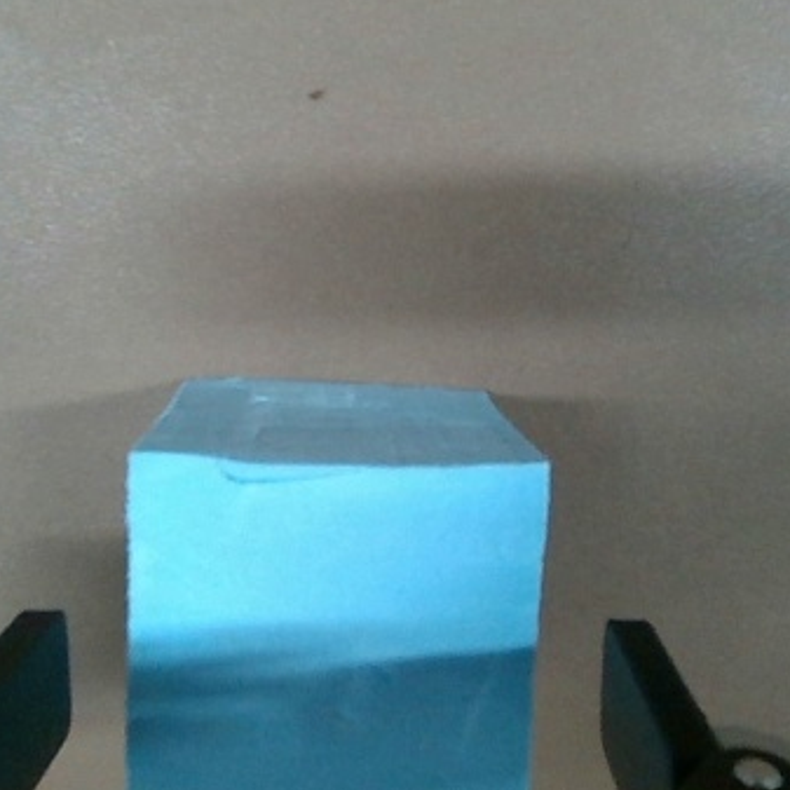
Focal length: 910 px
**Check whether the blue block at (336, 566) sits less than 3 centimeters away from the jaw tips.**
nope

